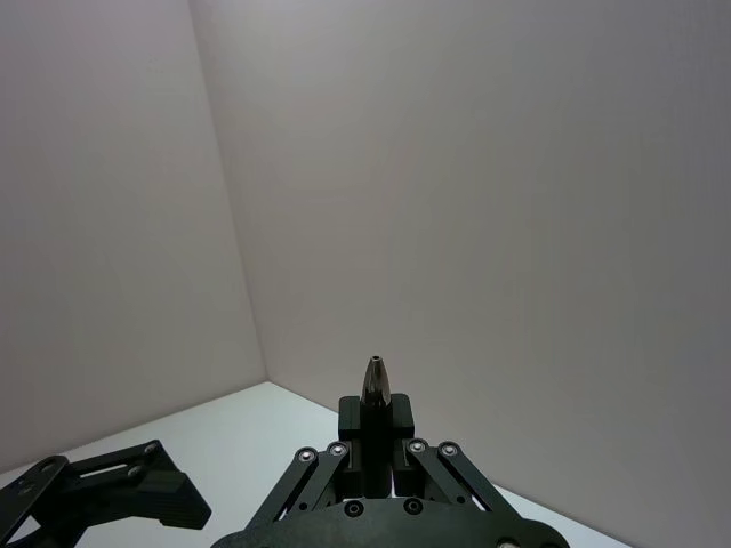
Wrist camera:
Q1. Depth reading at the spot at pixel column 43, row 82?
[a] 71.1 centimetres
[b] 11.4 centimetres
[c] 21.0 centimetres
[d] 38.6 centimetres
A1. [a] 71.1 centimetres

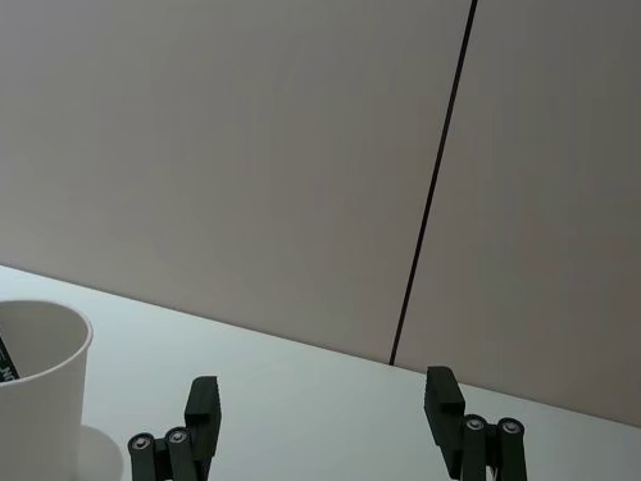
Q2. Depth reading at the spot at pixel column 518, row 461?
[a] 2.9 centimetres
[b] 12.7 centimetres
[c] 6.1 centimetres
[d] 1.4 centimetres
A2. [b] 12.7 centimetres

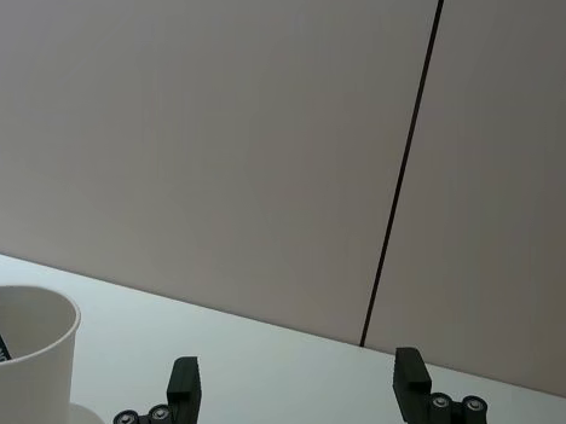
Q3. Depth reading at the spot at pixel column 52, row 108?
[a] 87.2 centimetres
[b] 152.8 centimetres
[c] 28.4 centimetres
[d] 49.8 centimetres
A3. [d] 49.8 centimetres

